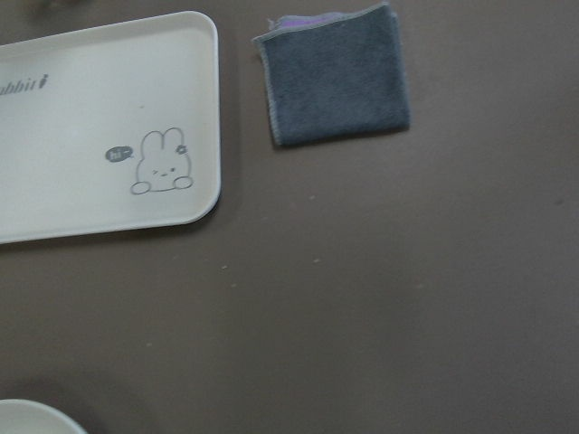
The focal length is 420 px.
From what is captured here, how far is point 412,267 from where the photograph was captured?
0.336m

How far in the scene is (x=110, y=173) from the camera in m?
0.400

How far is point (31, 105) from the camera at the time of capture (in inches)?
17.18

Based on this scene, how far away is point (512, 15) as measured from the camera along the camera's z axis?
0.381 metres

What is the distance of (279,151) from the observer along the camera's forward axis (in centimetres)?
38.1

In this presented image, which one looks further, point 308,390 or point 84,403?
point 84,403

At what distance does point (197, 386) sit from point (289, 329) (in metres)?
0.087

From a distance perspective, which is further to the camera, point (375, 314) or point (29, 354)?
point (29, 354)

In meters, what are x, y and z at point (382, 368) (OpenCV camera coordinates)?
(0.070, 0.117, 0.320)

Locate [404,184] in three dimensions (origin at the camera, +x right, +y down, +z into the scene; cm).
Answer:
(9.7, -2.6, 35.5)

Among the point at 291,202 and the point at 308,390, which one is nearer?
the point at 308,390

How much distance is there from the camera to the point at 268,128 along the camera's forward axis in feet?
1.275

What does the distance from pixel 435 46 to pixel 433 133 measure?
0.287 feet

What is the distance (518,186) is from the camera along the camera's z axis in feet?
1.115

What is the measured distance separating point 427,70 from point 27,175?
0.397m

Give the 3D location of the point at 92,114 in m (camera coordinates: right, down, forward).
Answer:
(-0.199, -0.102, 0.421)

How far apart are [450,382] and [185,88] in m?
0.350

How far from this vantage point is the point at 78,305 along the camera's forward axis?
0.372 metres

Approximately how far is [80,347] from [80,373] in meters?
0.022

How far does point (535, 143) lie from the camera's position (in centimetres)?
34.7

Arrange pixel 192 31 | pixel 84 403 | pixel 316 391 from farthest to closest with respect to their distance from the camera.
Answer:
pixel 192 31
pixel 84 403
pixel 316 391

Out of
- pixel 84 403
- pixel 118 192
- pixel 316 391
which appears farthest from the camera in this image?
pixel 118 192

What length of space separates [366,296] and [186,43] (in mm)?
306
